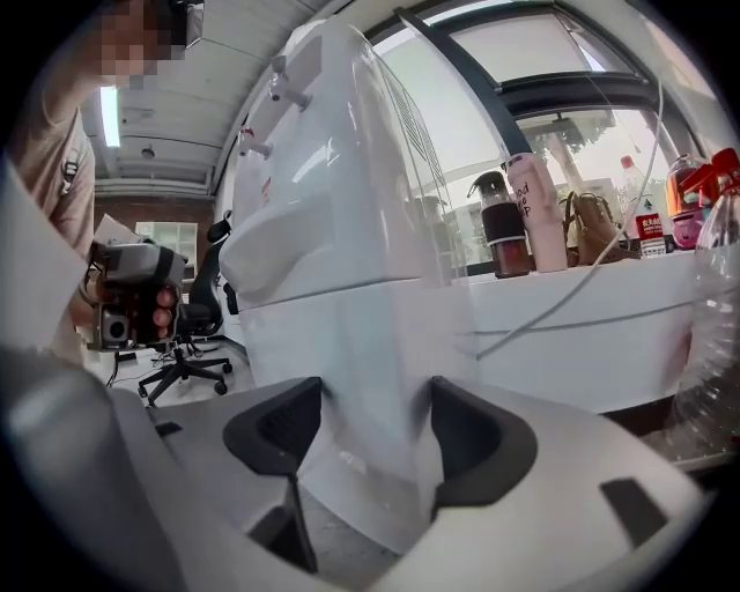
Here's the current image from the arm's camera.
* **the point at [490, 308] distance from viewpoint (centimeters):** 28.0
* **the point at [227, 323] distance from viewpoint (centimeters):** 178.1
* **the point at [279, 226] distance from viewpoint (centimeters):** 9.2
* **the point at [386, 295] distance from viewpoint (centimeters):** 7.5
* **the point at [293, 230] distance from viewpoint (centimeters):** 10.1
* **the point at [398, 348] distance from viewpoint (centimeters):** 7.6
